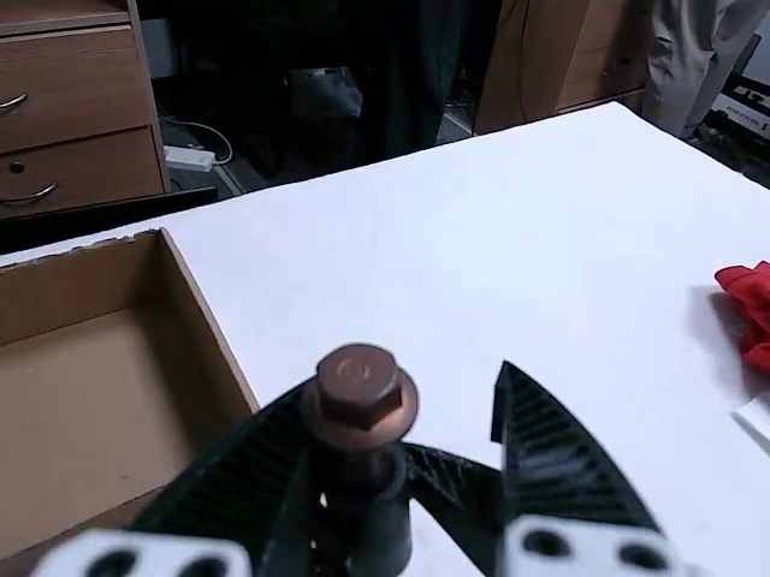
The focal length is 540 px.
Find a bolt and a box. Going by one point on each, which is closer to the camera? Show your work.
Bolt: pixel (359, 385), depth ≈ 9.8 cm
Box: pixel (122, 378), depth ≈ 27.9 cm
Compare the depths: 9.8 < 27.9
Answer: bolt
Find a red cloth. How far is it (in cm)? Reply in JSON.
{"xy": [747, 285], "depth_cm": 34.5}
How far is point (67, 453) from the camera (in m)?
0.25
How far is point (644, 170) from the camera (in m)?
0.49
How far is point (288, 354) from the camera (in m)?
0.31
